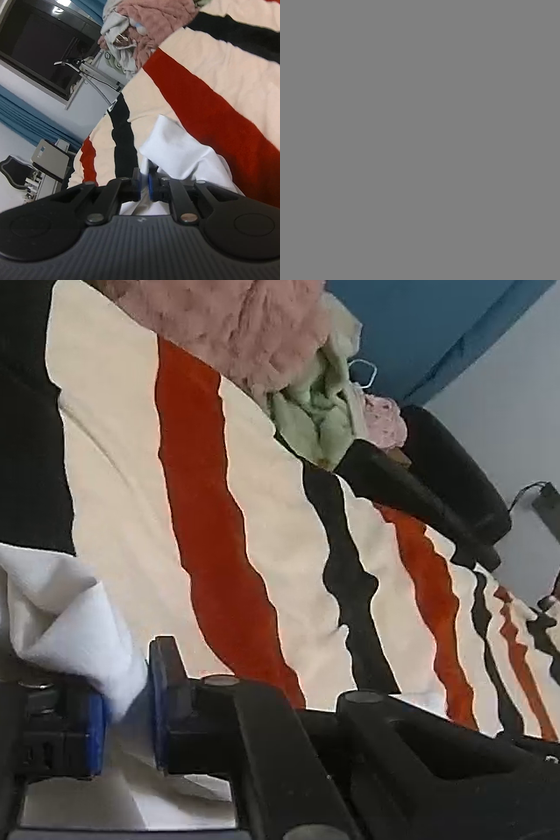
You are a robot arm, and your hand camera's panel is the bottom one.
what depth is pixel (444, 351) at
2.14 m.

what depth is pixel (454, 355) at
2.15 m.

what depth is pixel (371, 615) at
0.66 m.

